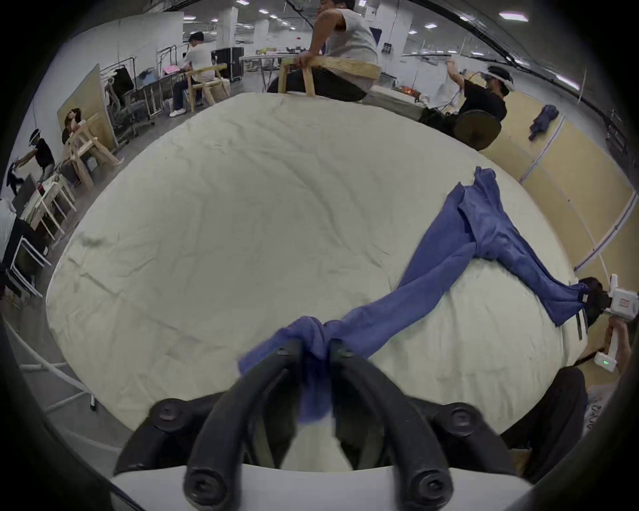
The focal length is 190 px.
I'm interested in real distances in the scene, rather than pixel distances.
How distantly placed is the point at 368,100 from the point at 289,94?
1141mm

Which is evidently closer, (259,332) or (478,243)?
(259,332)

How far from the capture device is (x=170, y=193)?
0.23 meters

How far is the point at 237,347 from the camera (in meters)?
0.15

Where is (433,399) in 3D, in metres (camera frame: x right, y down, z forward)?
(0.121, 0.152, 0.139)

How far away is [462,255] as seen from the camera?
220 millimetres

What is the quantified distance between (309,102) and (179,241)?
71.9cm

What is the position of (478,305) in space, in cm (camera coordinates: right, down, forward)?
(22.7, 7.0, 20.4)

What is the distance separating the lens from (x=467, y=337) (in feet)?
0.58

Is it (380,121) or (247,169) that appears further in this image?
(380,121)

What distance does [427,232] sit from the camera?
0.25m

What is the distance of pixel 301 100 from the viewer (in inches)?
23.55

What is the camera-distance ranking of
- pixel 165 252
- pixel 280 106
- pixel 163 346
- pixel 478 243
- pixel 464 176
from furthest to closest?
pixel 280 106 > pixel 464 176 > pixel 478 243 > pixel 165 252 > pixel 163 346

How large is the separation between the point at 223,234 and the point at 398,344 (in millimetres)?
231

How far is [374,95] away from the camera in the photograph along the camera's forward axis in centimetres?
128.2

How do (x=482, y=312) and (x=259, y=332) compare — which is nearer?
(x=259, y=332)

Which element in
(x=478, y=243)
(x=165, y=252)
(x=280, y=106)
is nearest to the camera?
(x=165, y=252)

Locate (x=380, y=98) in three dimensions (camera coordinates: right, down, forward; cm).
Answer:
(56.7, -147.0, 129.2)

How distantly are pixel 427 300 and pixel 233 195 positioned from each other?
0.28 meters

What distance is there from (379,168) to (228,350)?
380 millimetres

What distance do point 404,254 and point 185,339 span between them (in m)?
0.27

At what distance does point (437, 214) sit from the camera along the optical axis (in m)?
0.29

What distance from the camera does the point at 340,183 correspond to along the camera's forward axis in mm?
289
